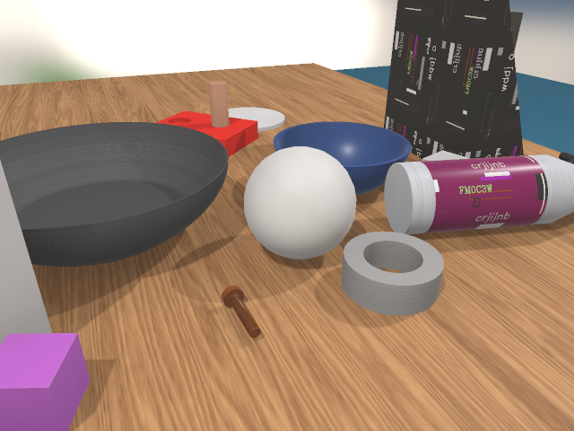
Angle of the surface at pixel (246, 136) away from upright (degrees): 0
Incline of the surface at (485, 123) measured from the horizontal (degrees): 90
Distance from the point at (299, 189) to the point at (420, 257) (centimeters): 8
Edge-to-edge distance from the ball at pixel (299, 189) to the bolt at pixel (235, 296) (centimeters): 3
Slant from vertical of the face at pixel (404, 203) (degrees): 0
